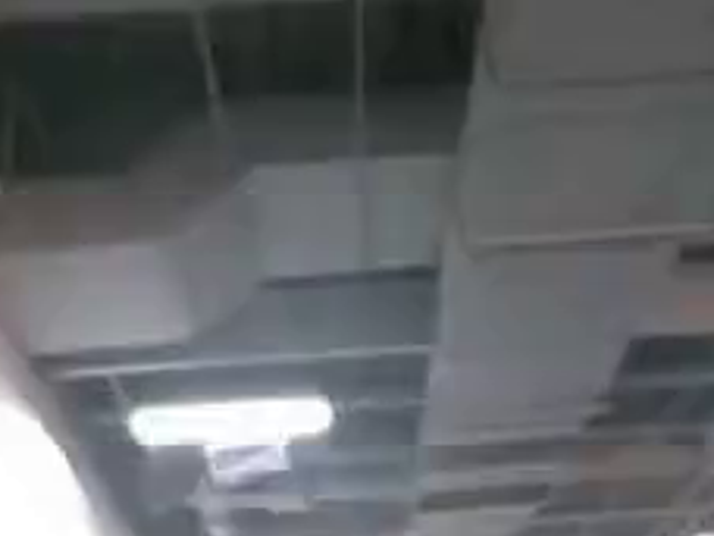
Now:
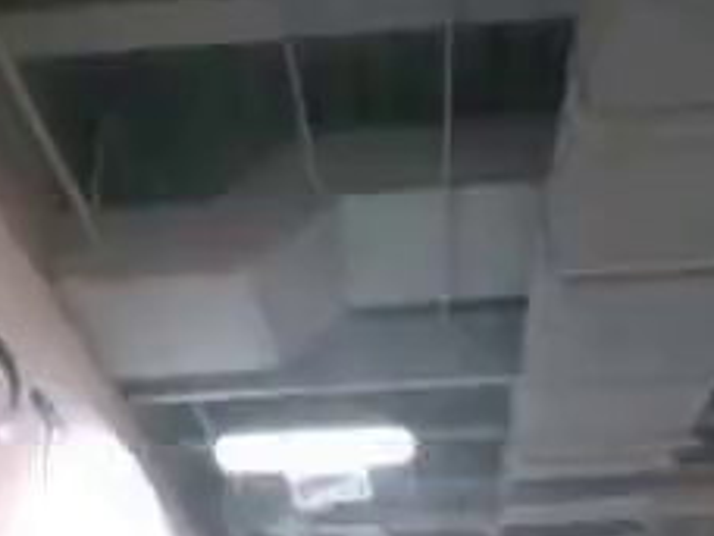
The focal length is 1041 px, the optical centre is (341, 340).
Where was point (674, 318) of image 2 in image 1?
[582, 287]
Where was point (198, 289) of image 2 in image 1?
[110, 262]
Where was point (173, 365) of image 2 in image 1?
[87, 339]
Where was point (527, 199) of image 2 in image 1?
[439, 170]
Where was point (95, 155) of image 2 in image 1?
[2, 125]
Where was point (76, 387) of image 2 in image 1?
out of view
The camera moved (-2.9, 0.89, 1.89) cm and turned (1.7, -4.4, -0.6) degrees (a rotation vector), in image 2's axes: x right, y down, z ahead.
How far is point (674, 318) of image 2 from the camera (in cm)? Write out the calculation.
Same point in image 1: (582, 287)
Lens distortion: small
With the camera's turn undone = (582, 287) rotated by (-1.7, 4.4, 0.6) degrees = (668, 320)
Parallax in x = 668 - 674 = -6 px, too small to triangulate
Depth by eye ~ 512.6 cm
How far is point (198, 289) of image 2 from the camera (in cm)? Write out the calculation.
Same point in image 1: (110, 262)
Lens distortion: small
With the camera's turn undone = (110, 262) rotated by (-1.7, 4.4, 0.6) degrees = (194, 292)
Parallax in x = 194 - 198 = -4 px, too small to triangulate
Depth by eye ~ 542.1 cm
